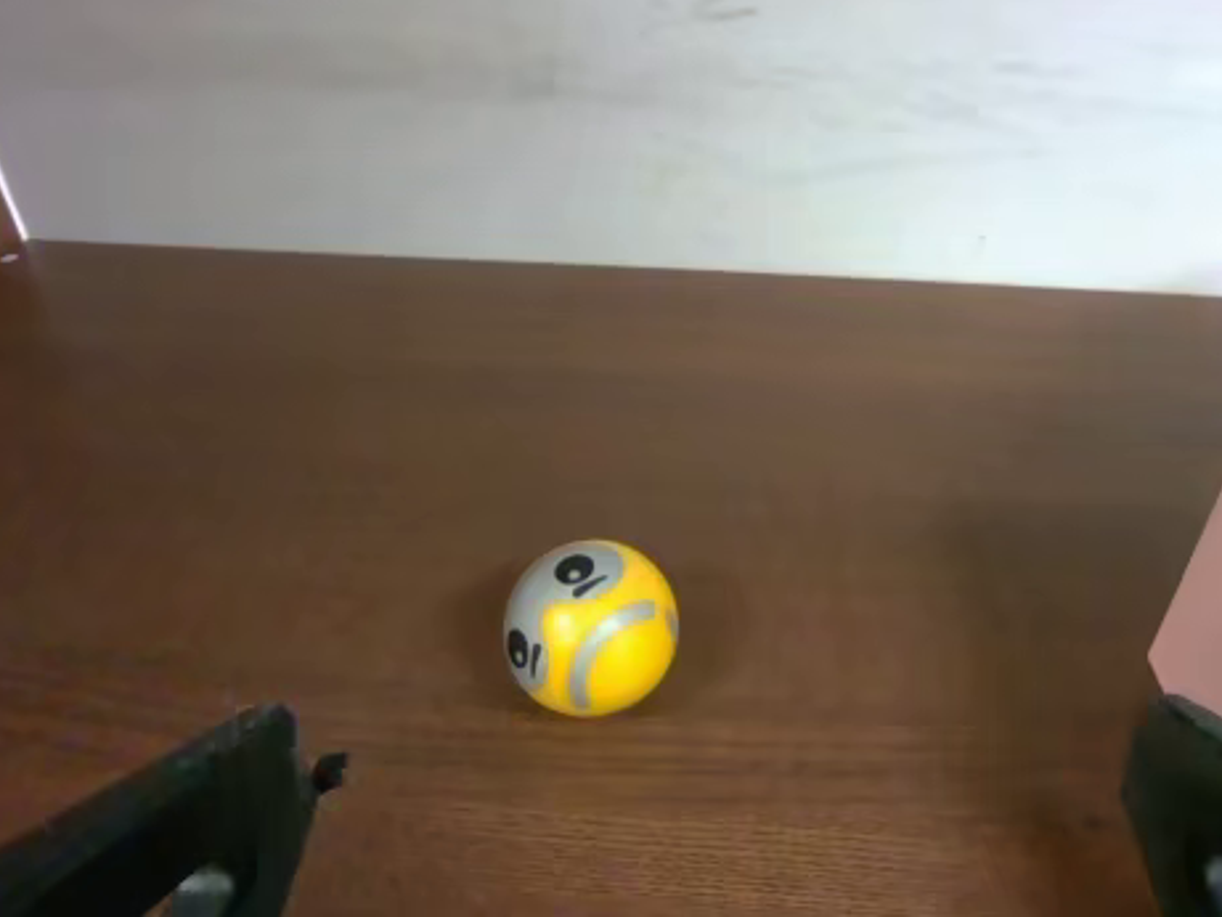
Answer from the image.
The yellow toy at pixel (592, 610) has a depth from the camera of 27 centimetres.
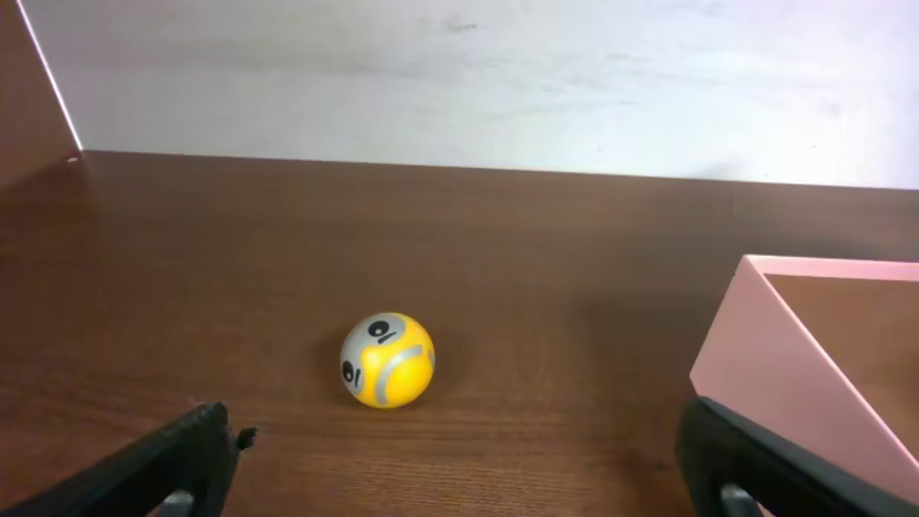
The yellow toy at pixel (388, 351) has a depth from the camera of 27 centimetres.
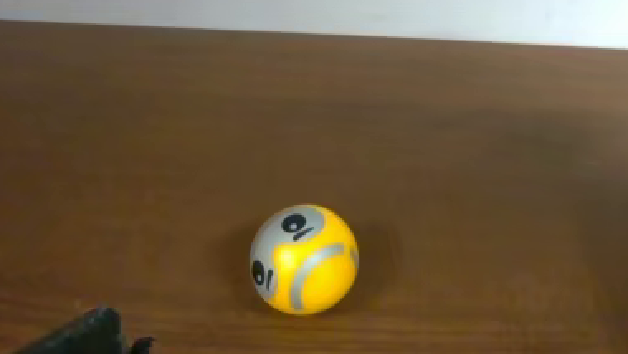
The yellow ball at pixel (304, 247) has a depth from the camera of 27 centimetres.
